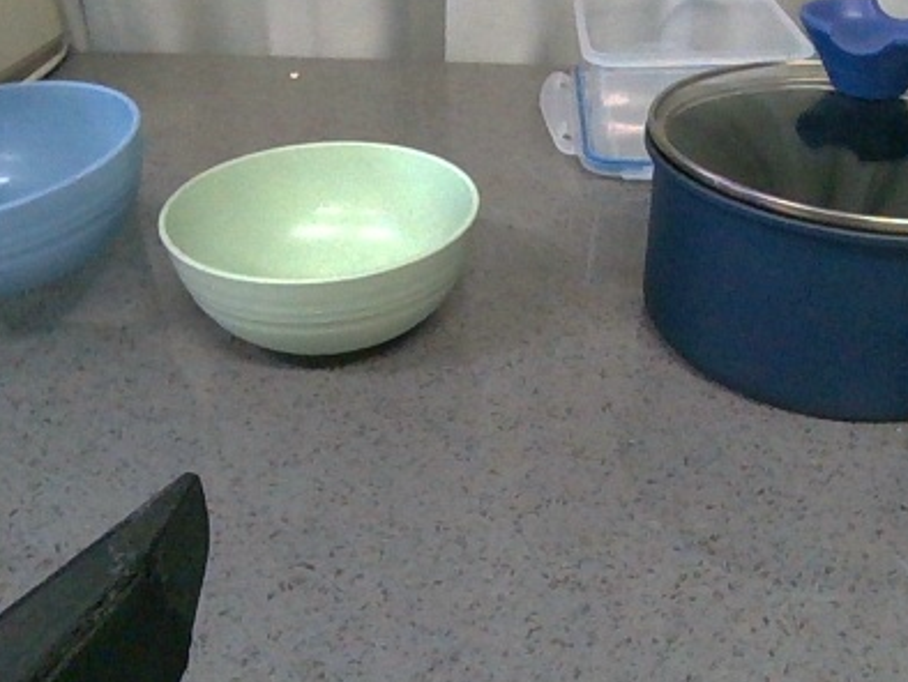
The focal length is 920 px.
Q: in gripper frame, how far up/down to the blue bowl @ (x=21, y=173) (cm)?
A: Down by 10.3 centimeters.
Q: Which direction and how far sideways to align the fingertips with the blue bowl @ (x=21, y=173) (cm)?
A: Left by 24.0 centimeters.
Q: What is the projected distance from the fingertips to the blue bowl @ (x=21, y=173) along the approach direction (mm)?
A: 341 millimeters.
